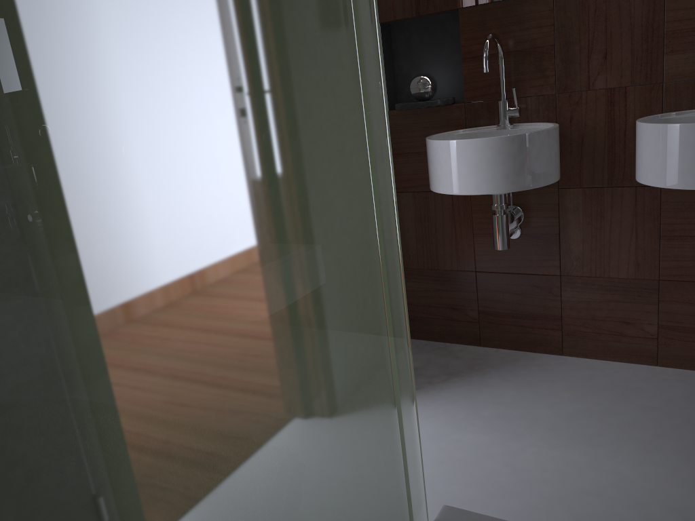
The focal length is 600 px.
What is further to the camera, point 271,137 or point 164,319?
point 271,137

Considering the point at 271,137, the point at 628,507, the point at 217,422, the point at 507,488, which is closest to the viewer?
the point at 217,422

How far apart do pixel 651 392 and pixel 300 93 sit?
1.81 m

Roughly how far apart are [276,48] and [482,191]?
1.35 m

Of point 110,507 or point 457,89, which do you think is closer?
point 110,507

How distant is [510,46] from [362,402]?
5.55ft

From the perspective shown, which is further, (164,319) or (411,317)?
(411,317)

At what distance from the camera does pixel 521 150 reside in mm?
1749

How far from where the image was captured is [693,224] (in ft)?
6.25

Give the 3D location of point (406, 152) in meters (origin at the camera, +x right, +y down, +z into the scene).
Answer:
(0.23, -0.42, 2.32)

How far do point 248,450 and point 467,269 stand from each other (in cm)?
192

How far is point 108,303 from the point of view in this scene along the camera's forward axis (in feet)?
1.27

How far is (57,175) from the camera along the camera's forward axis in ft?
1.16

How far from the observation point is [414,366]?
7.60 ft

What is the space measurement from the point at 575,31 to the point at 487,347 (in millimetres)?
1192

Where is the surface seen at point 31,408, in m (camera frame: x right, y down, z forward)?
(-0.18, 0.08, 0.34)

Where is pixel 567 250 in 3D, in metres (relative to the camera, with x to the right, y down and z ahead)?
(0.78, -0.03, 2.13)

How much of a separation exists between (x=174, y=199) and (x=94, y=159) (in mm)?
69

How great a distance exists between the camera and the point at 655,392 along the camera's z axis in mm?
1935

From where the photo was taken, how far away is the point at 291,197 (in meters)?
0.55

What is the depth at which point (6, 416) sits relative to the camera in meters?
0.33

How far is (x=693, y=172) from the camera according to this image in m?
1.51

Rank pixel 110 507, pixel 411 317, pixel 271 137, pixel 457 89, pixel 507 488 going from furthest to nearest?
pixel 411 317, pixel 457 89, pixel 507 488, pixel 271 137, pixel 110 507
